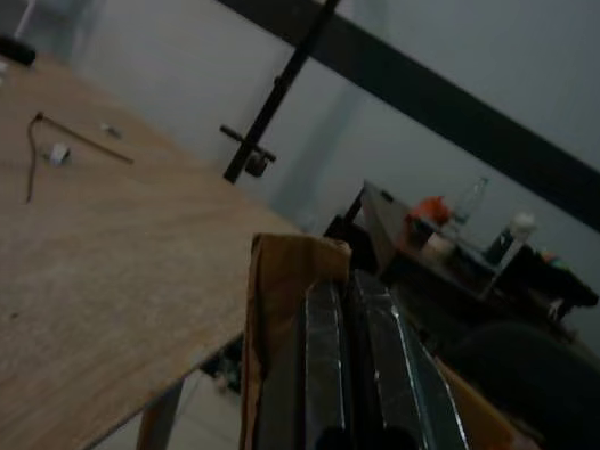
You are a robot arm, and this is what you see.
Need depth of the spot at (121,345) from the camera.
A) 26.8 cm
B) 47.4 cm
A) 26.8 cm
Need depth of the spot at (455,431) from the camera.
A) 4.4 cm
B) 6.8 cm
B) 6.8 cm
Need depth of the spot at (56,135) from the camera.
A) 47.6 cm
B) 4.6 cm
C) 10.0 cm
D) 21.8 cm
A) 47.6 cm
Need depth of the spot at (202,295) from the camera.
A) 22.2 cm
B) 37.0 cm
B) 37.0 cm
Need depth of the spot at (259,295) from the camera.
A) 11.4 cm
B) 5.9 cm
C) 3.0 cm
A) 11.4 cm
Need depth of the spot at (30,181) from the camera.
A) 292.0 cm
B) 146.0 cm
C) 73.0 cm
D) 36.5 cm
D) 36.5 cm
